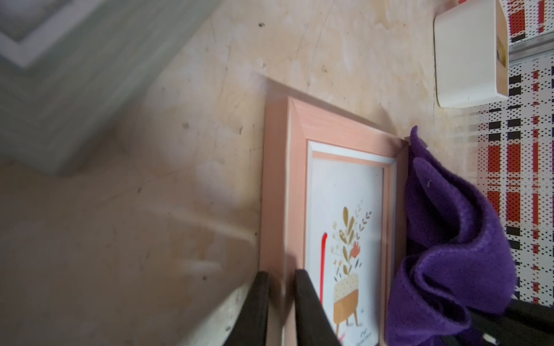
Which way, and how far, should the hand shift sideways to be centered on the deep purple towelling cloth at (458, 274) (cm)? Number only. Count left as positive. -12
What distance along the pointing axis separates the jaws from the deep purple towelling cloth (cm)? Number only. 2
